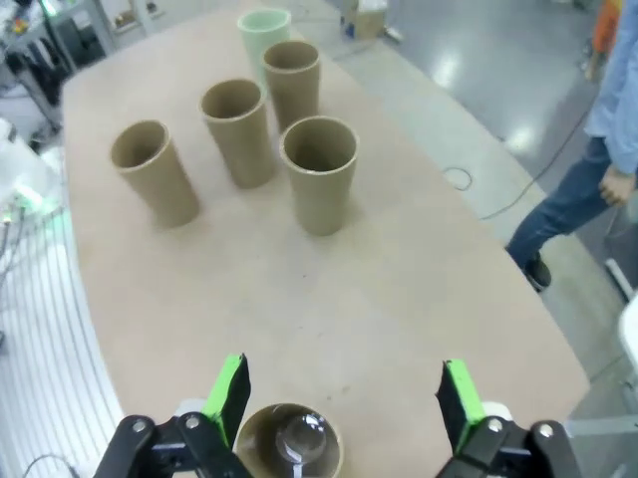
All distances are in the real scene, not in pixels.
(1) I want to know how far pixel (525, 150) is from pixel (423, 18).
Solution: I get 1.46 m.
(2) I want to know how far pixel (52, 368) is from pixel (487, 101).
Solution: I get 2.42 m.
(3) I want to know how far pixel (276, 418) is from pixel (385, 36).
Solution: I get 2.61 m.
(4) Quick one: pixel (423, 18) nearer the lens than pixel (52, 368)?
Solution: no
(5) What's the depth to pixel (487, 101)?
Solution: Its depth is about 1.92 m.
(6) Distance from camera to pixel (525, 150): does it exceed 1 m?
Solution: yes
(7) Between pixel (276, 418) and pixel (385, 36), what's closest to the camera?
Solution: Pixel (276, 418) is closer to the camera.
